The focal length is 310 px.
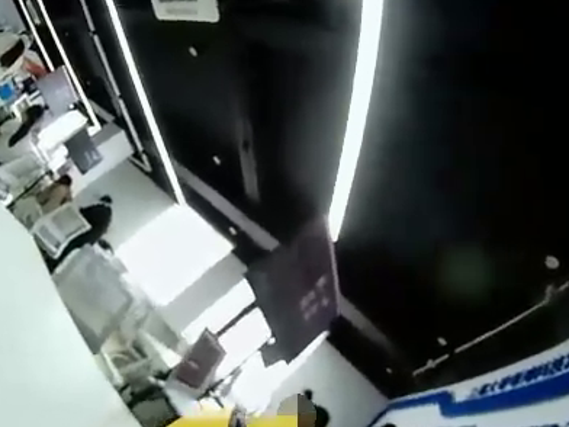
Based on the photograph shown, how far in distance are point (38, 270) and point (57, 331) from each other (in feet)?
1.030

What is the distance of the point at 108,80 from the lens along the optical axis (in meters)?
4.584

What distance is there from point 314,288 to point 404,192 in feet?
5.101

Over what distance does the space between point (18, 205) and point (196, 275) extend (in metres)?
3.205

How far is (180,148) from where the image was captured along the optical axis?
4.524 metres

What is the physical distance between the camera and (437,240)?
7.602 feet

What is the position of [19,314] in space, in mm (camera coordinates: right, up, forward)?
(-580, -196, 462)

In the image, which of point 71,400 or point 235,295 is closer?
point 71,400

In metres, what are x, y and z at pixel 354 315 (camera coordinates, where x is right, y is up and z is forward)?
(0.961, -1.313, 3.845)

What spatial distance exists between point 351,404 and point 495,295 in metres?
2.991

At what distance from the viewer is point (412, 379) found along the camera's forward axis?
3.559m

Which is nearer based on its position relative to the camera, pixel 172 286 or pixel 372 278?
pixel 372 278

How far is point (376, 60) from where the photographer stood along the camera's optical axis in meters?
1.488

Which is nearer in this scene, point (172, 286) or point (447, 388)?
point (447, 388)

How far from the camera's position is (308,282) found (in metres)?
1.059

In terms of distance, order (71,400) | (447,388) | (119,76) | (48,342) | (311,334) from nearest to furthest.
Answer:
(71,400) < (48,342) < (311,334) < (447,388) < (119,76)

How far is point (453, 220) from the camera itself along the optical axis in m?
2.096

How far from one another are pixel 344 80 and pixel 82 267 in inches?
80.64

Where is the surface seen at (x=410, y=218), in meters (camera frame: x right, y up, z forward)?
(1.050, -0.008, 2.427)

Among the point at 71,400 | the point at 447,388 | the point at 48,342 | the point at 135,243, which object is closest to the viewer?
the point at 71,400

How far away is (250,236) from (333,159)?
93.24 inches

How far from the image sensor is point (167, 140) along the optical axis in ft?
15.002

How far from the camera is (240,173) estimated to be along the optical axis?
3.898 meters
